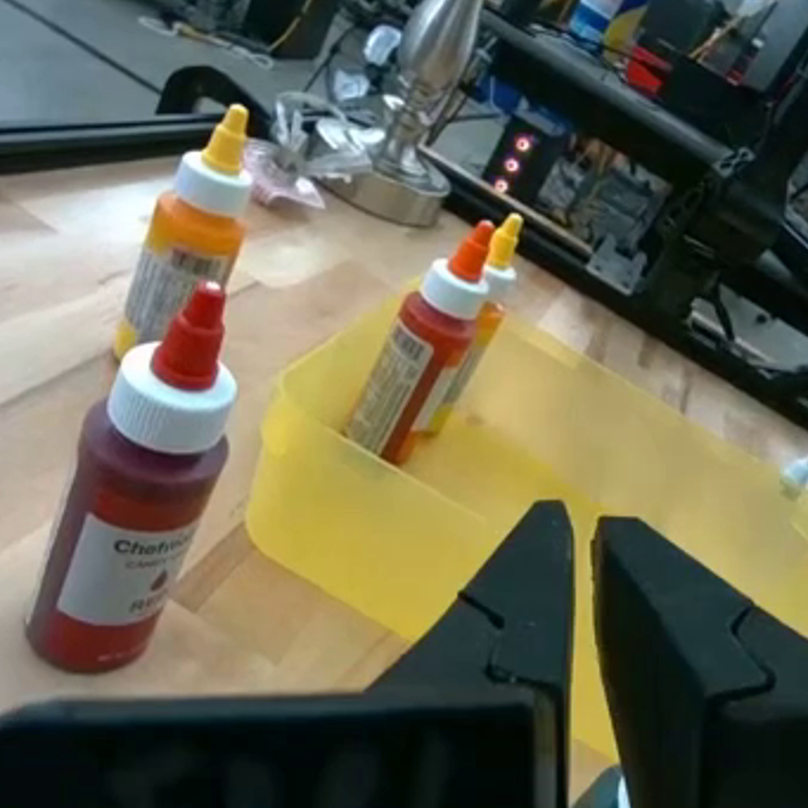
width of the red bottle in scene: 3.3 cm
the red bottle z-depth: 19.5 cm
